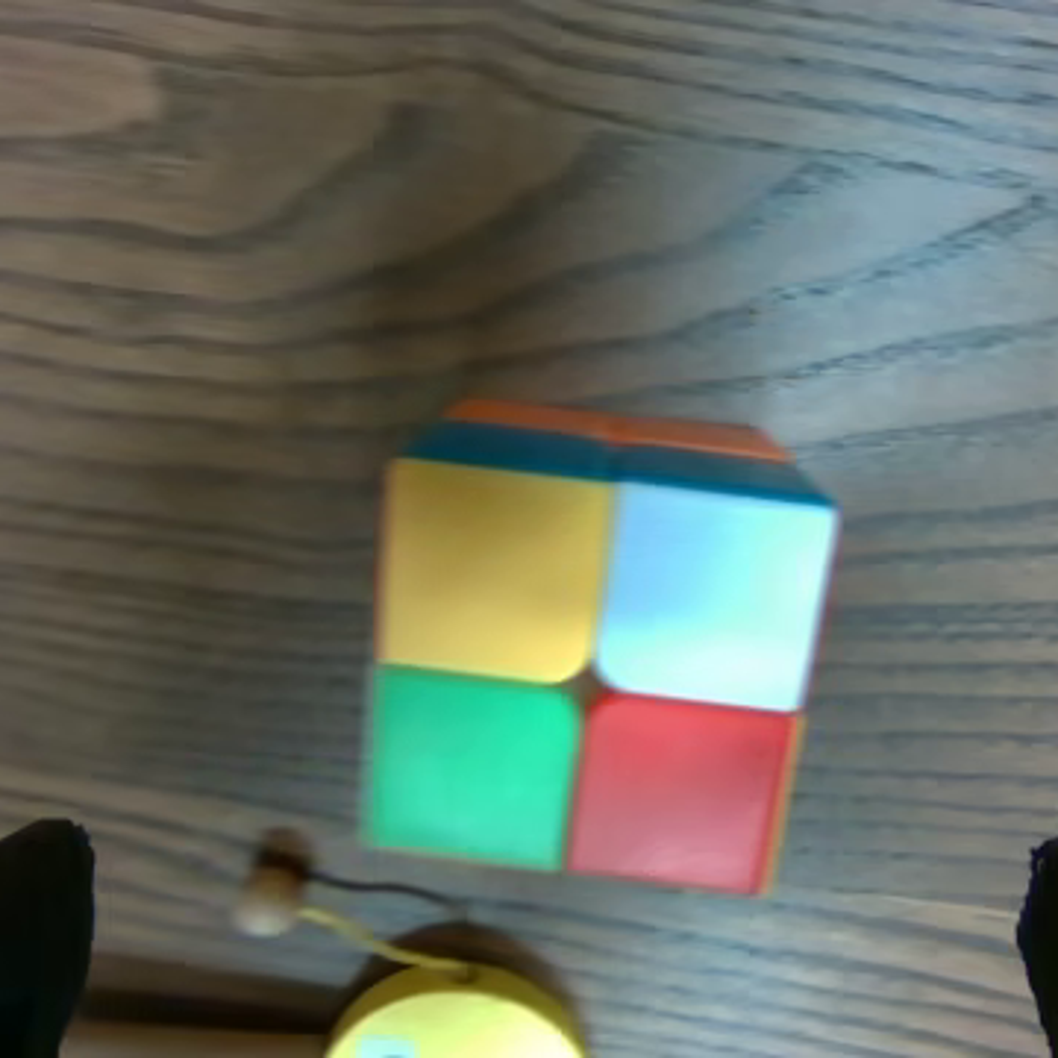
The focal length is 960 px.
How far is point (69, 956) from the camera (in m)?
0.09
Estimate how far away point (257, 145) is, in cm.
14.6
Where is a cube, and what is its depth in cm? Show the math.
Pixel: (609, 542)
Opposite edges: (376, 619), (808, 667)
Apparent size = √((808 − 376)² + (667 − 619)²) = 435 px
Actual size ≈ 4.9 cm
Distance = focal length × actual size ÷ apparent size = 960 × 4.9 ÷ 435 = 10.8 cm
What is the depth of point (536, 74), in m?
0.14
